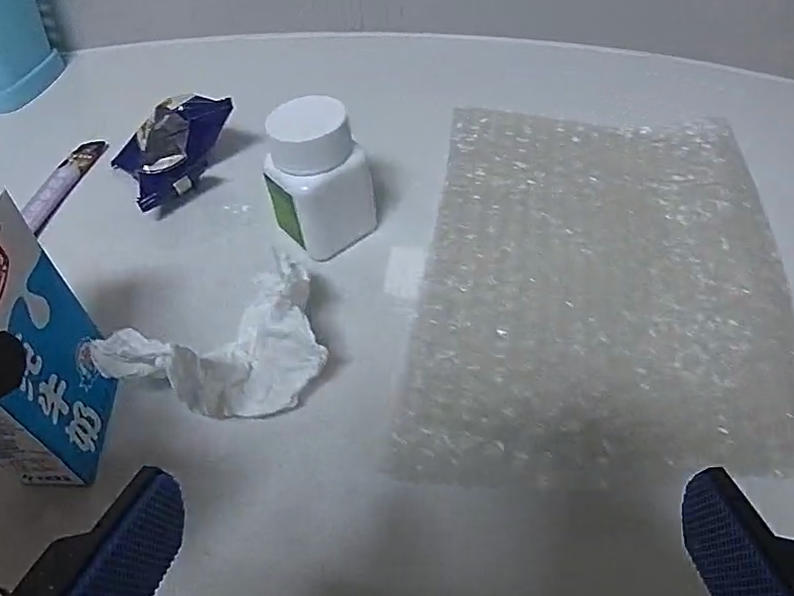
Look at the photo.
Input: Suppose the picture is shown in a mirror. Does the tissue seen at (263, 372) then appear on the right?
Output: yes
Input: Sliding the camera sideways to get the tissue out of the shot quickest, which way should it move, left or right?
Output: right
